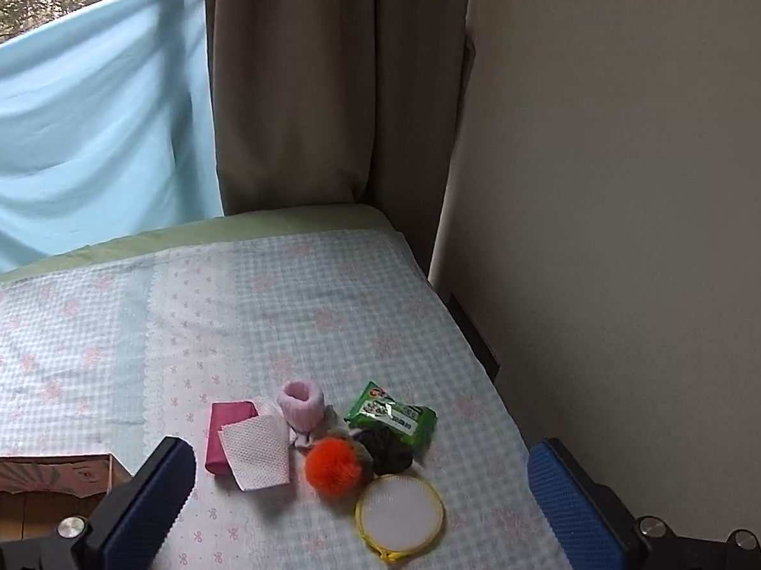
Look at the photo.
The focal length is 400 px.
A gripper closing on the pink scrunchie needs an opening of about 6 cm.
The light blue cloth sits 76 cm from the camera.
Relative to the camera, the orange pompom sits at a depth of 45 cm.
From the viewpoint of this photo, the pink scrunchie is 50 cm away.
